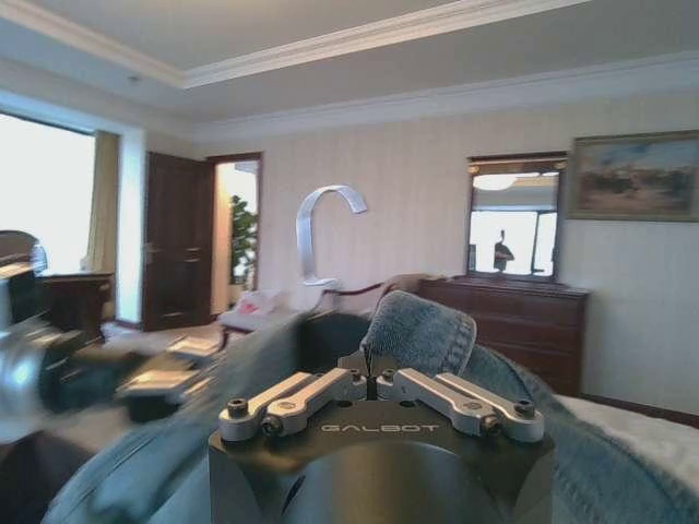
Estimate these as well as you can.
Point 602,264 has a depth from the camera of three hundred fourteen centimetres.
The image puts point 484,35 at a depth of two hundred seventy centimetres.
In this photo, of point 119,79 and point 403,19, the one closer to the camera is point 403,19.
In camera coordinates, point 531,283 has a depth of three hundred thirty centimetres.
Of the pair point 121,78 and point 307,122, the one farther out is point 307,122.
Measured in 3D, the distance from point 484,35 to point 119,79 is three hundred seven centimetres.
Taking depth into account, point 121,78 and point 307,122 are one hundred seventy-four centimetres apart.
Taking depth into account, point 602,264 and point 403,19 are two hundred twenty-five centimetres apart.
